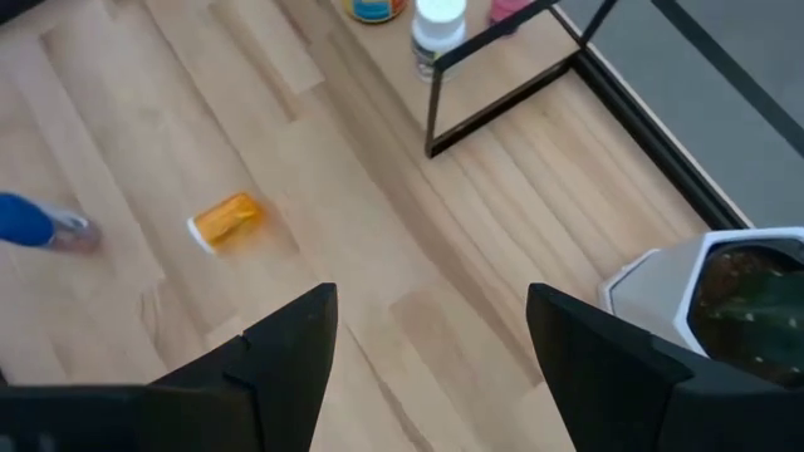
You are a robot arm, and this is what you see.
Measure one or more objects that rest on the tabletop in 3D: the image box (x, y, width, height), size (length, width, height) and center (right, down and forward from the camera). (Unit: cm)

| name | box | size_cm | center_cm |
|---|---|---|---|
| orange pill bottle | [187, 193, 78, 61] | [6.9, 3.5, 4.4] | [-18.6, -0.5, 43.7] |

